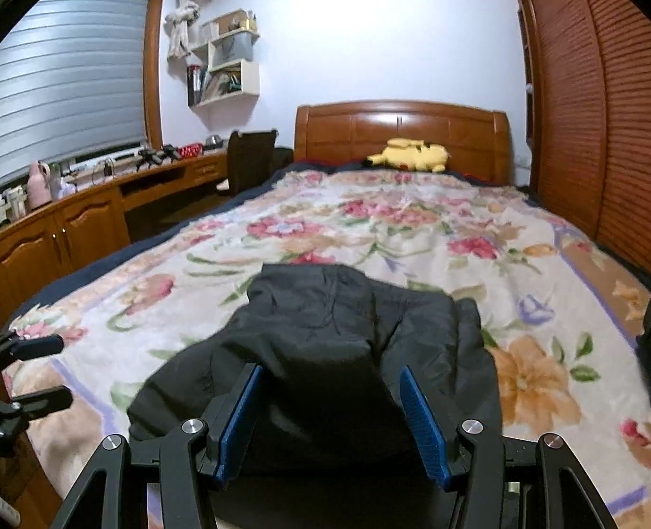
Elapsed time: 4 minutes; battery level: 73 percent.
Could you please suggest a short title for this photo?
Robot Grippers in a Bedroom
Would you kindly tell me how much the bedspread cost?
I'm sorry, but the photo can't tell me what the bedspread cost.
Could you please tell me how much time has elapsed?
The elapsed time is 4 minutes.
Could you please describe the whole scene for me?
A bedroom is shown with a large bed covered by a floral spread, and a dark garment lies on it in front of black gripper arms with blue pads. A yellow plush toy rests near the wooden headboard. A long wooden desk with cabinets runs beneath a window with blinds on the left, and tall wooden doors stand on the right.
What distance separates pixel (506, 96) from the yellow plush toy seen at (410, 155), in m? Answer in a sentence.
It's about 0.88 metres.
